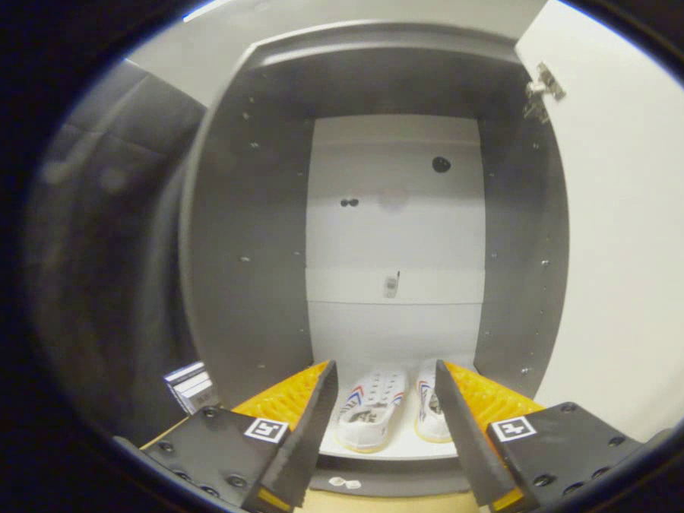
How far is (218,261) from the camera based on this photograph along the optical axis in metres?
0.232

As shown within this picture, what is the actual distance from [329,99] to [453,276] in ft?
1.453

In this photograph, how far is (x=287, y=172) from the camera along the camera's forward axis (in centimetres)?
37.8

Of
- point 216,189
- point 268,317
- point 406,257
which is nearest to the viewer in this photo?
point 216,189

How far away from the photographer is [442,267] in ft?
1.397

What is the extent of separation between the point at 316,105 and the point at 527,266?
1.543 feet

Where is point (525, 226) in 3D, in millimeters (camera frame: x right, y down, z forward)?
(224, -46, 247)

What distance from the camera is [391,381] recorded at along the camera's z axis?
1.143 feet

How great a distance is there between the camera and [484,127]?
359 mm

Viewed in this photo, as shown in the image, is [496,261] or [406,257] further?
[406,257]

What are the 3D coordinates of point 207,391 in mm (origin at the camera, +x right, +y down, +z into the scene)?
(-336, 343, 433)

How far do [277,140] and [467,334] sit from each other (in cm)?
50.9

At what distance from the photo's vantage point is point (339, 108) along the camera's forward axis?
1.351ft

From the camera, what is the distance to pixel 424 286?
43.3cm

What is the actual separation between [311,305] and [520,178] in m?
0.439

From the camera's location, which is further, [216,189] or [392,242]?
[392,242]

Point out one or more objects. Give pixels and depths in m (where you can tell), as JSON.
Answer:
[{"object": "metal hinge", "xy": [544, 88]}, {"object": "small white box", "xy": [191, 386]}, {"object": "shoe cabinet", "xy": [244, 248], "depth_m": 0.279}]

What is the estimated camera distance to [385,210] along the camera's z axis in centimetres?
45.2
